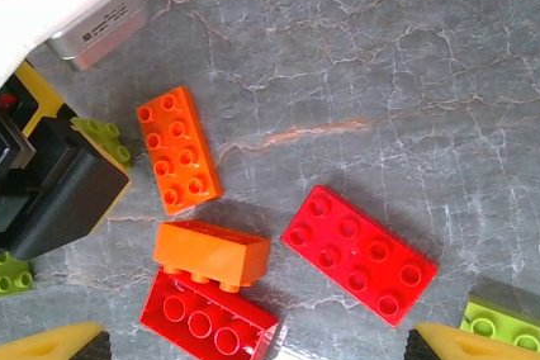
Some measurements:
### From the viewpoint of someone looking back toward the camera, is the orange brick near (169, 119) on their left or right?
Right.

### Does the orange brick near (169, 119) come before or after the image centre in a left-to-right scan?
Before.

